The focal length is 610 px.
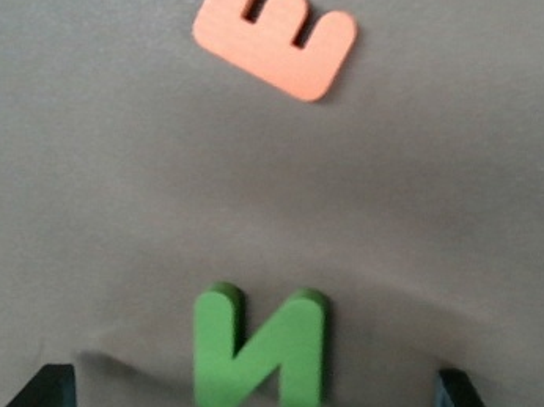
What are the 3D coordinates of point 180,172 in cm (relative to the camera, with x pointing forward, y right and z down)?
(14.4, -2.2, -0.8)

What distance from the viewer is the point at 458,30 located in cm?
12.9

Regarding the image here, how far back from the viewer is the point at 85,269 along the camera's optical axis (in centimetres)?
15.3

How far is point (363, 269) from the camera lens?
14.4 centimetres

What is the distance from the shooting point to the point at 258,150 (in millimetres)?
141

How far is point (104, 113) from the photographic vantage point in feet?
0.47

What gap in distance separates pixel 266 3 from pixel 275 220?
4.9 centimetres

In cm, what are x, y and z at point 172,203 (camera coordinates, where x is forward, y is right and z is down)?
(14.6, -2.4, 0.0)

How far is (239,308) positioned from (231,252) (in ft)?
0.04

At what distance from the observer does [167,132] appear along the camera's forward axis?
0.14m

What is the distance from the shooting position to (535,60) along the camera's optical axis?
0.419 feet

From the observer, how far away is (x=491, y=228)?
0.14 metres

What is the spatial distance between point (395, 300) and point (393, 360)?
1.5cm

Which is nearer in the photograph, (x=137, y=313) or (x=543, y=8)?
(x=543, y=8)

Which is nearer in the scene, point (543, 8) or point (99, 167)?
point (543, 8)

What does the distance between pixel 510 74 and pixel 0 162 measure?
4.77 inches

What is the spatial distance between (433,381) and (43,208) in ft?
0.34

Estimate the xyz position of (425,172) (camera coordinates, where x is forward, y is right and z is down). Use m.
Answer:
(0.136, 0.035, -0.007)

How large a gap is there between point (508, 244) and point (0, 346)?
12.9 centimetres

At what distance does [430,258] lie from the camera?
0.14 metres
